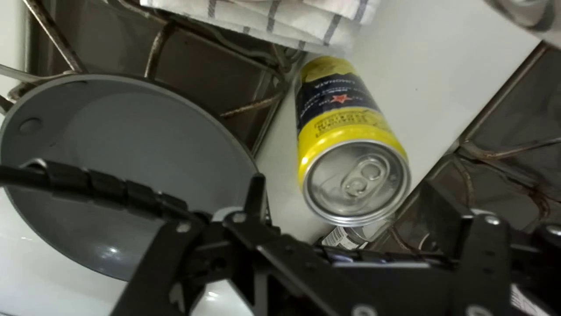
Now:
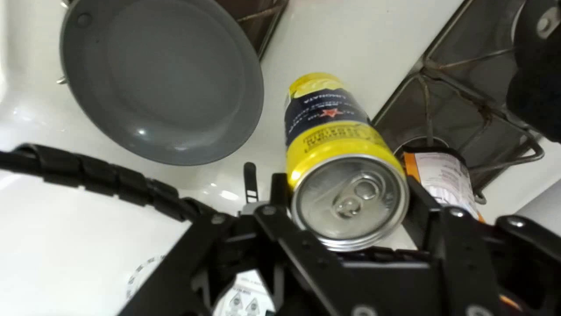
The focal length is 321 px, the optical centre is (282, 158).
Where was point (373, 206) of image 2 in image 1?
moved
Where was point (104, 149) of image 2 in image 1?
hidden
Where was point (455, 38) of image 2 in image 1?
[501, 118]
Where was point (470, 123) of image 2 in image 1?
[518, 208]
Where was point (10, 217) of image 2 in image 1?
out of view
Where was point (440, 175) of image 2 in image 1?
hidden
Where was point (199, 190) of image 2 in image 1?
hidden
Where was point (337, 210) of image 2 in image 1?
moved
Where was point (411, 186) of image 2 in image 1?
on the gripper
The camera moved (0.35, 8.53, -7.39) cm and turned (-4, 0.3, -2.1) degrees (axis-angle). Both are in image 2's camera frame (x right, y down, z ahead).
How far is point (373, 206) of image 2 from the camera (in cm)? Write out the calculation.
Match in image 1: it moved, so can't triangulate
Estimated depth ~ 15.6 cm
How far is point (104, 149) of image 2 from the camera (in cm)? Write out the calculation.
Match in image 1: hidden, so can't triangulate
Estimated depth ~ 47.0 cm
